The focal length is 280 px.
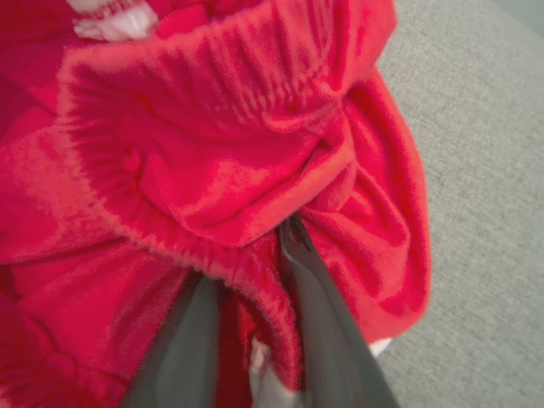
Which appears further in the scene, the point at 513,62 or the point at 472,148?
the point at 513,62

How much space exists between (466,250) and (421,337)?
1.32 inches

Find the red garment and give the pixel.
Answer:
[205,170]

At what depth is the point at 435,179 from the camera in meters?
0.103

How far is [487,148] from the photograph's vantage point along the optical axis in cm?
11.2

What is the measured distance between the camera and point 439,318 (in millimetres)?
89

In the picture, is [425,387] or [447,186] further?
[447,186]

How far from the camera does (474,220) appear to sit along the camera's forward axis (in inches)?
3.99

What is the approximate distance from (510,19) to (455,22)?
1.62 inches

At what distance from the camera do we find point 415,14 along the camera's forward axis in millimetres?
129

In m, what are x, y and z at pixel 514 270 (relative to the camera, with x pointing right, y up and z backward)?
(0.083, -0.023, -0.099)

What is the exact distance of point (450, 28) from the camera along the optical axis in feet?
0.430

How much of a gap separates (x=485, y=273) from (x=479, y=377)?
1.26 inches

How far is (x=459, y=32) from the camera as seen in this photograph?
0.131 meters

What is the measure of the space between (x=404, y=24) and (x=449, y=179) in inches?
2.98

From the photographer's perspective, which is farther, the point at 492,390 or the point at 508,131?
the point at 508,131

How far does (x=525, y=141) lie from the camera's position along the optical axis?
0.386 feet

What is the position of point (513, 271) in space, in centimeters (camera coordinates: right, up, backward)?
(8.3, -2.3, -9.9)
